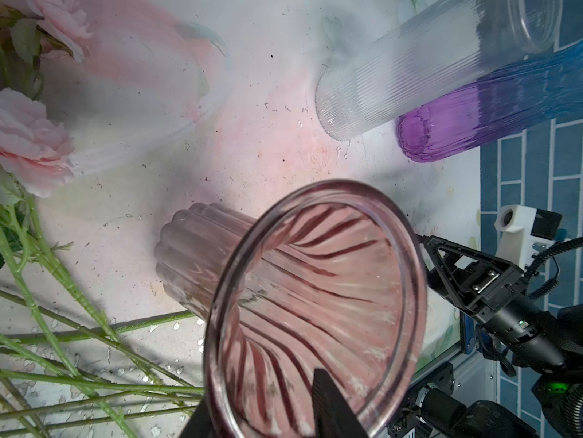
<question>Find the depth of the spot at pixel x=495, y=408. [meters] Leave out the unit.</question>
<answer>0.405</answer>
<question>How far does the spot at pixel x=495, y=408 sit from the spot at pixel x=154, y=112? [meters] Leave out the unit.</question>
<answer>0.624</answer>
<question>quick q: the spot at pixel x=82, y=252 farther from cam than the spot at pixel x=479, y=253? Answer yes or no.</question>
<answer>no</answer>
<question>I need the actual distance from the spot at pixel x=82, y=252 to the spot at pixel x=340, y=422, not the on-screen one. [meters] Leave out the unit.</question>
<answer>0.253</answer>
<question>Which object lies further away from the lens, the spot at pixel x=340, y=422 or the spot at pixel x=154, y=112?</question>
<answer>spot at pixel x=154, y=112</answer>
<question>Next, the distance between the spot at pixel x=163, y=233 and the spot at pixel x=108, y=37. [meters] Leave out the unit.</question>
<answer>0.170</answer>
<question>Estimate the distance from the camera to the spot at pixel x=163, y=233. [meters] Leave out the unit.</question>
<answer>0.238</answer>
